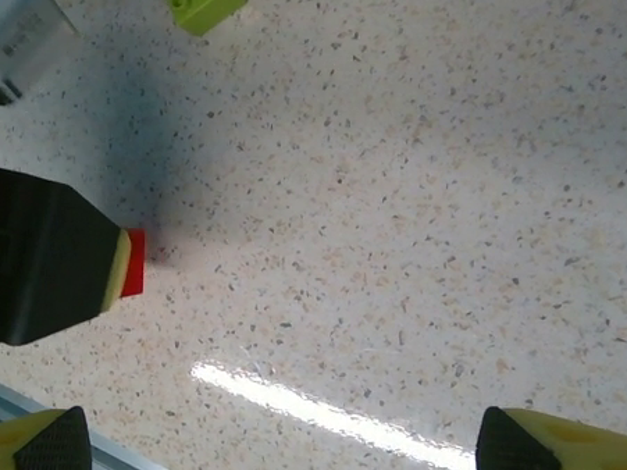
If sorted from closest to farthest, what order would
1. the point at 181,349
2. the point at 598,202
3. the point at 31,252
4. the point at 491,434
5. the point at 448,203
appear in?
1. the point at 491,434
2. the point at 31,252
3. the point at 598,202
4. the point at 448,203
5. the point at 181,349

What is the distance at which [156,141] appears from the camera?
0.932ft

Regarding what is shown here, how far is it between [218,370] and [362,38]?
17.3cm

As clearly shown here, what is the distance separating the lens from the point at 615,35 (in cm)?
20.6

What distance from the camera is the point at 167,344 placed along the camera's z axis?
0.28 m

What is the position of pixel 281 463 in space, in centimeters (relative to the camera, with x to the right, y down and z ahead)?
(-1.6, 11.0, 26.1)

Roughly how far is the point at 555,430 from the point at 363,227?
0.17 meters

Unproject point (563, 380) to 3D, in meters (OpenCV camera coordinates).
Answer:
(0.096, 0.056, 0.215)

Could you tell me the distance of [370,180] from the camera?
242 millimetres

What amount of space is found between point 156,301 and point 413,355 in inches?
5.40

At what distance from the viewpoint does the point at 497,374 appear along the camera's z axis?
0.22 meters

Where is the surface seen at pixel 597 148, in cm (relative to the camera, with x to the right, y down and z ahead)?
(10.5, -3.2, 21.0)

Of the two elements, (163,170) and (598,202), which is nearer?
(598,202)

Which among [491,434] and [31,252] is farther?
[31,252]

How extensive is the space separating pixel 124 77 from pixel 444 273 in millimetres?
198

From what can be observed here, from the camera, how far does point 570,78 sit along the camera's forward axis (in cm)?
21.2

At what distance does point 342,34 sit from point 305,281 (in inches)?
4.46

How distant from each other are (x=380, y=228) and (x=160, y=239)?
0.389ft

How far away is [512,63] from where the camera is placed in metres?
0.22

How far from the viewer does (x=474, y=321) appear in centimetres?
22.7

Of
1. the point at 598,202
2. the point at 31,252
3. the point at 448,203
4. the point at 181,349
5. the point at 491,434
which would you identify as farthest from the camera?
the point at 181,349

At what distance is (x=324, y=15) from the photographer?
247 mm
